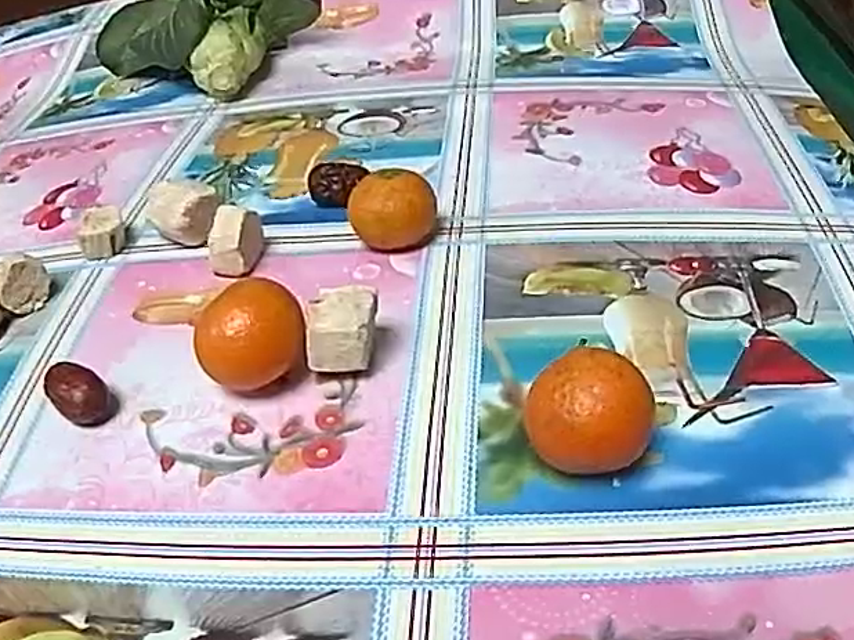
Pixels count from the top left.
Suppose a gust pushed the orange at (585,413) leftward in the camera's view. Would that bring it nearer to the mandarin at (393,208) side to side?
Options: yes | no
yes

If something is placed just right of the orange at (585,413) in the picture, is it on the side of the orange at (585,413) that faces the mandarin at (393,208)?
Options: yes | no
no

